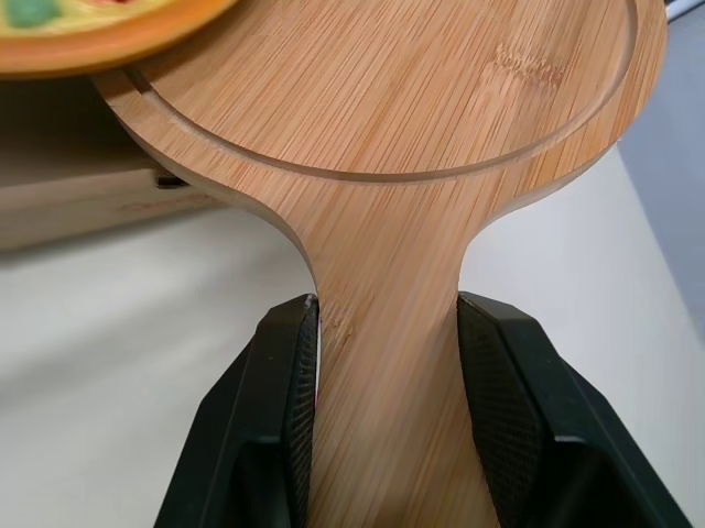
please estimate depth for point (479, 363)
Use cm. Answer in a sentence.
The camera sees point (479, 363) at a depth of 8.1 centimeters.
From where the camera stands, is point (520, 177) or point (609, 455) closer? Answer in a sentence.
Between point (520, 177) and point (609, 455), the one closer to the camera is point (609, 455).
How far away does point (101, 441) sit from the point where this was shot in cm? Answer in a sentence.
The camera sees point (101, 441) at a depth of 14.1 centimeters.
